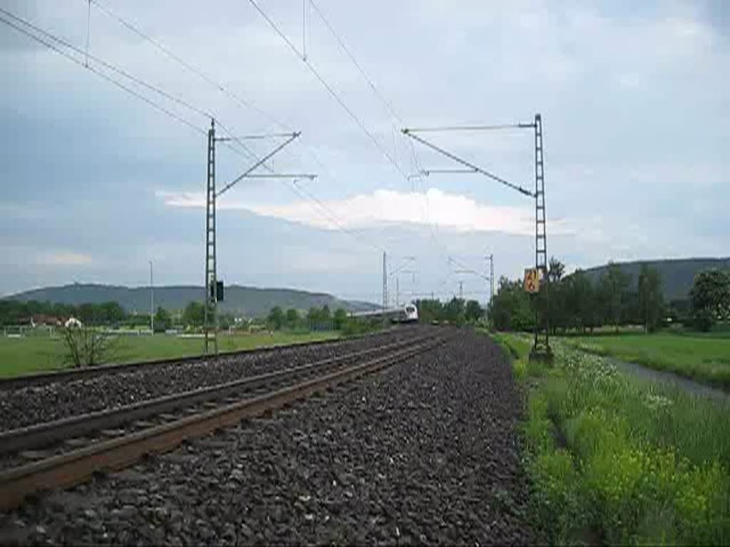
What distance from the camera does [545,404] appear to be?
2156 centimetres

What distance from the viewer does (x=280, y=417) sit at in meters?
14.4

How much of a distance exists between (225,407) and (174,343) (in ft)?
110

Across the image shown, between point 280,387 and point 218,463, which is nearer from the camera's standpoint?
point 218,463

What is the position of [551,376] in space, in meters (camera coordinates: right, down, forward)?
(6.20, 3.43, 30.83)

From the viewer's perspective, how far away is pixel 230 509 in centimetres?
779

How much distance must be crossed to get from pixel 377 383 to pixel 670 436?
7.31 metres

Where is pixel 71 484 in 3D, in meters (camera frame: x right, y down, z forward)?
(-2.61, 1.88, 8.23)

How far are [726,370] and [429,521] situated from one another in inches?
1692

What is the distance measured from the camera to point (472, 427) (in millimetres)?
15781

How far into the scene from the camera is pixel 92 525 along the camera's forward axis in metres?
6.80

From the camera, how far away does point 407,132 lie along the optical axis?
103ft

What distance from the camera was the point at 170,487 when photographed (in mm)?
8383

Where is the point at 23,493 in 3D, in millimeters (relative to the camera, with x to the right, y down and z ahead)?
(-2758, 1778, 7496)

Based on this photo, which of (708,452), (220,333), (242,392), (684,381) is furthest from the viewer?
(220,333)

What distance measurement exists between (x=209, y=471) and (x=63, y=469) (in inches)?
59.3

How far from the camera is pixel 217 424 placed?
12547mm

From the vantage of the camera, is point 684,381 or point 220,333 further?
point 220,333

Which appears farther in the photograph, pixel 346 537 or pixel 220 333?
pixel 220 333

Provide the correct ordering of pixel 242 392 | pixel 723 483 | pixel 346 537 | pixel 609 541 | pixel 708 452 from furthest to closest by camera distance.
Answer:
pixel 242 392
pixel 708 452
pixel 723 483
pixel 609 541
pixel 346 537

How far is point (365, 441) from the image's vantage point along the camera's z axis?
12.6 m

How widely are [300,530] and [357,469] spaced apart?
2.91 metres

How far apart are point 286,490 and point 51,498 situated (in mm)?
2227
